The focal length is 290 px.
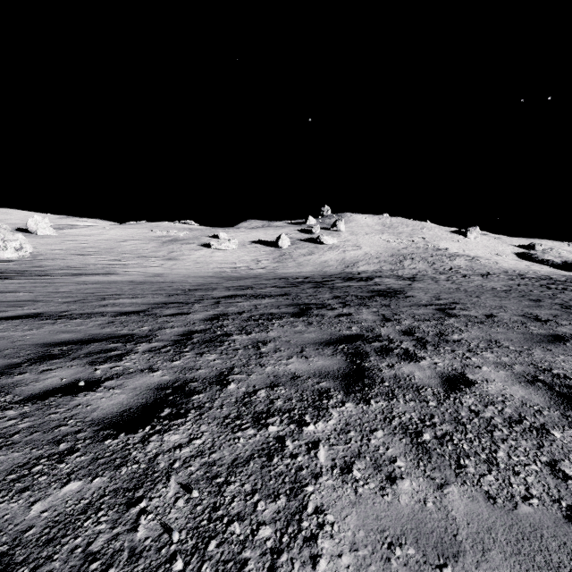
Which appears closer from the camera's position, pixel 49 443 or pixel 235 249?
pixel 49 443

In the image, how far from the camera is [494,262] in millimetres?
37000

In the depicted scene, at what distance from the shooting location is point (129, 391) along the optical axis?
282 cm

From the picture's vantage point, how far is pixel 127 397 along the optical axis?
2689mm

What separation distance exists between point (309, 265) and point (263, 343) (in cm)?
2970

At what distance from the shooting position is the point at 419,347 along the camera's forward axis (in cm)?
466

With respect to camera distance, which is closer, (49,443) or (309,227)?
(49,443)

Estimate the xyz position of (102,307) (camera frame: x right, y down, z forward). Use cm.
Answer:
(-489, 56, 762)

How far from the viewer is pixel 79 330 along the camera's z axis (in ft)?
16.7

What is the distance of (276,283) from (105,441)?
15153mm

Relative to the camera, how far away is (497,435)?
2.26m

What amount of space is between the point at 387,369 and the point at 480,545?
7.54ft

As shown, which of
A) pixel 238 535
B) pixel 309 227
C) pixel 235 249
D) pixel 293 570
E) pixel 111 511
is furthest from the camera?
pixel 309 227

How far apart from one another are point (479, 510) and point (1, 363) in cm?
484

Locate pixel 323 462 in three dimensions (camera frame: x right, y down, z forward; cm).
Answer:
(25, 117, 189)

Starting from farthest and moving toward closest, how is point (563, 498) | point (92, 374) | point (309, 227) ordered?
point (309, 227) → point (92, 374) → point (563, 498)

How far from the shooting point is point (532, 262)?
5431cm

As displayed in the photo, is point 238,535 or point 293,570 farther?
point 238,535

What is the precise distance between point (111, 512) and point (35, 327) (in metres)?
5.24

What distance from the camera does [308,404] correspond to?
105 inches

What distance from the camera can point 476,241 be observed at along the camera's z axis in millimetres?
64562

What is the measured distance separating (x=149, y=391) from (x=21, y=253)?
29331 millimetres

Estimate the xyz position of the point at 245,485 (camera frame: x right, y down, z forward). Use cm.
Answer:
(-24, 117, 167)
